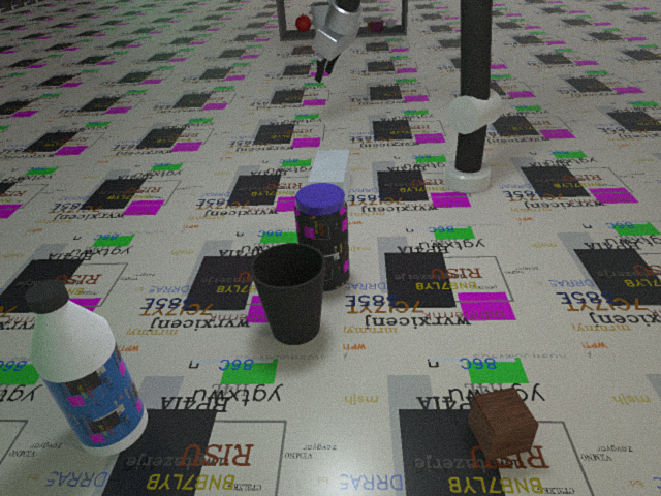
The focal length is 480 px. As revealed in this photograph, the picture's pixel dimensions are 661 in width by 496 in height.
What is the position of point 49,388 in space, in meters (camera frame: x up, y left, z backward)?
(-0.126, 0.252, -0.429)

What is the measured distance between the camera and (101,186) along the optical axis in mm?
983

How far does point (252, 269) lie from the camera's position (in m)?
0.555

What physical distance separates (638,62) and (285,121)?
1.145m

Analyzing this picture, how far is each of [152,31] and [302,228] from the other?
219.7cm

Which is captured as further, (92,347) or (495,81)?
(495,81)

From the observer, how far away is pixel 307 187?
0.633 meters

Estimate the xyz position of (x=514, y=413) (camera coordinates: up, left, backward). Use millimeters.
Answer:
(-155, -172, -447)

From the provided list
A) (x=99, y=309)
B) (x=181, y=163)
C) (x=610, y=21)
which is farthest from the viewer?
(x=610, y=21)

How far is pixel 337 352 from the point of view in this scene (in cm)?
57.9

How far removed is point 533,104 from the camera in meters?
1.241

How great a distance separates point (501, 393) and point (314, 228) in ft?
0.942

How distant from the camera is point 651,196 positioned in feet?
2.746

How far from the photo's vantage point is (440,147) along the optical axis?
1.055 meters

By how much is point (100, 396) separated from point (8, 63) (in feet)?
6.777

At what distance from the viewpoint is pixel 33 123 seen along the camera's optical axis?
132.7cm

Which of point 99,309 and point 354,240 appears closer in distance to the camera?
point 99,309
